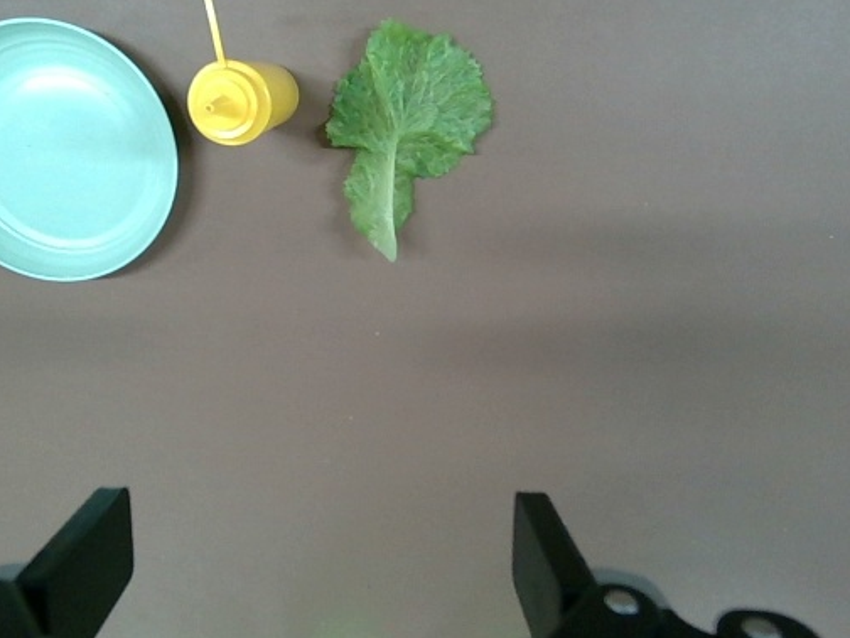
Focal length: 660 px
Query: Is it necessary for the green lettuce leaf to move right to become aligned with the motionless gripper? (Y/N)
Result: N
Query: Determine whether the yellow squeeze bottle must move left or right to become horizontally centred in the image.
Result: right
